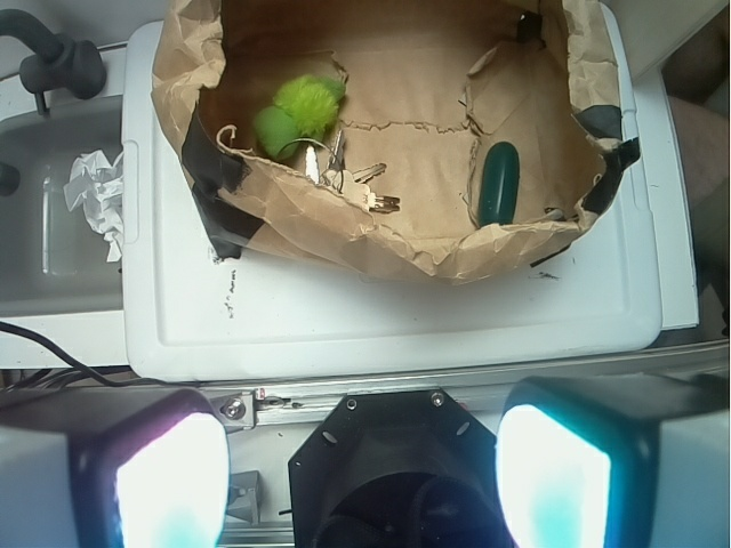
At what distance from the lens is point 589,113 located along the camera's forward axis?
17.9 centimetres

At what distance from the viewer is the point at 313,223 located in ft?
0.55

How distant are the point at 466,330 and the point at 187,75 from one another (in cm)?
23.9

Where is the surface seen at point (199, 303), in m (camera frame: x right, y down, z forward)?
(-0.112, 0.018, 0.284)

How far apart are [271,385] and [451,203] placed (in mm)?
194

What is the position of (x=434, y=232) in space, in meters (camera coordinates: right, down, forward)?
(0.066, -0.036, 0.286)

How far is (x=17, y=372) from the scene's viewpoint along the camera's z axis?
1.017 feet

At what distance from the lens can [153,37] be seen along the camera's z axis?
30.1 centimetres

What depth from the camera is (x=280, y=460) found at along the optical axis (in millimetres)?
277

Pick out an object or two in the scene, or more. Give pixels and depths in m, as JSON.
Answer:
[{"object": "plush", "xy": [296, 112], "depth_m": 0.258}, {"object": "white board", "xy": [400, 319], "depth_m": 0.281}]

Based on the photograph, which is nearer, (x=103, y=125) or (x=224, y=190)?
(x=224, y=190)

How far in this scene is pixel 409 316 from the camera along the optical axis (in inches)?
11.04

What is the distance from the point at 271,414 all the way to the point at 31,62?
0.35 metres

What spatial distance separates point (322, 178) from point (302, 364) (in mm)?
139

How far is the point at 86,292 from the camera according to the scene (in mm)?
310

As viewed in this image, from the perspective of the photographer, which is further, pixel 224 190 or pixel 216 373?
pixel 216 373

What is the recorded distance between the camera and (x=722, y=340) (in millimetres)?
276
